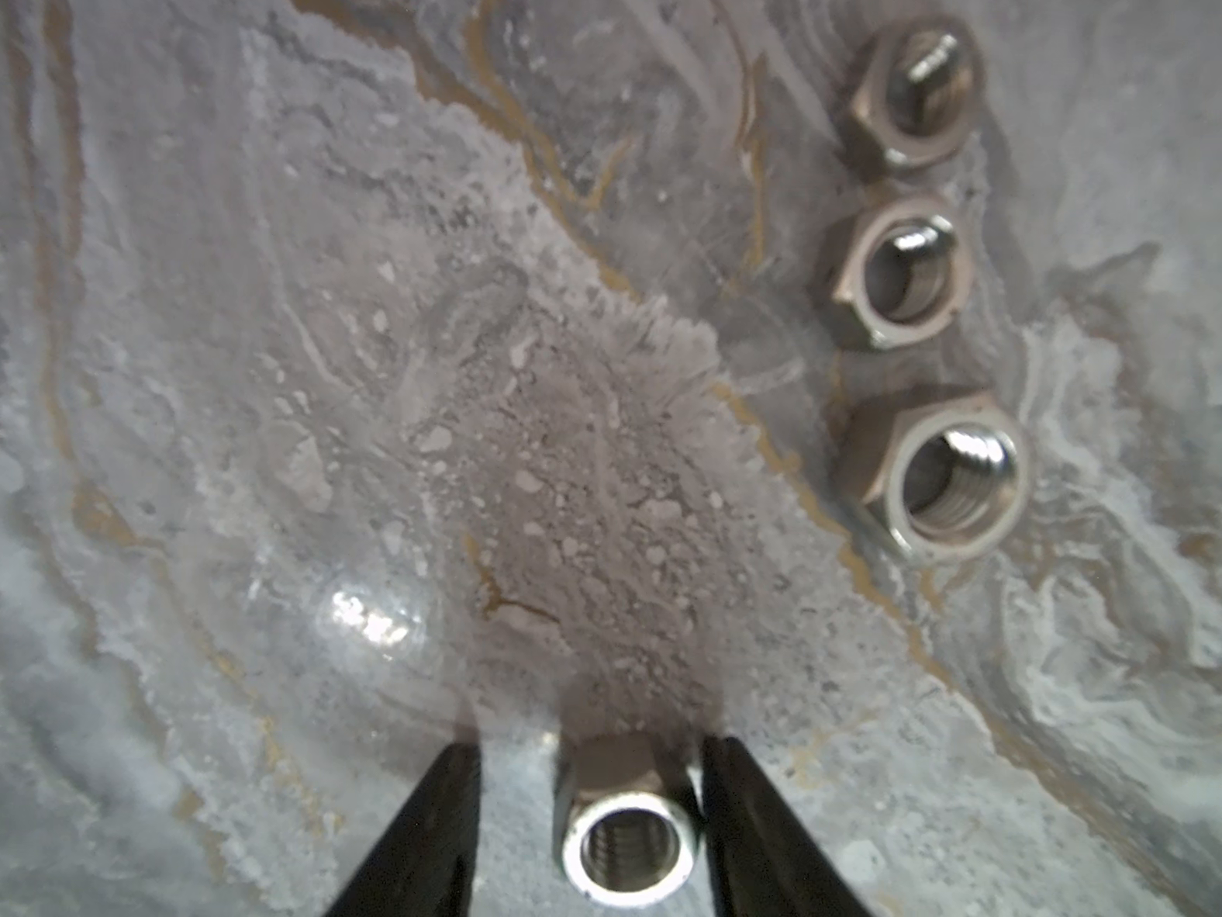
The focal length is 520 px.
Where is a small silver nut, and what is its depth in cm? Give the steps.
Location: (917, 97)
Opposite edges: (863, 73), (977, 113)
Span in the image = √((977 − 863)² + (113 − 73)²) = 121 px
True span ≈ 1.6 cm
Distance = focal length × true span / span in the image = 520 × 1.6 / 121 = 6.9 cm
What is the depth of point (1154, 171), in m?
0.08
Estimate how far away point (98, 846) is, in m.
0.09
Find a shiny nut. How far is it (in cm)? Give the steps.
Location: (902, 249)
Opposite edges: (830, 285), (972, 257)
Span in the image = √((972 − 830)² + (285 − 257)²) = 145 px
True span ≈ 2.0 cm
Distance = focal length × true span / span in the image = 520 × 2.0 / 145 = 7.2 cm
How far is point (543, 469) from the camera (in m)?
0.08
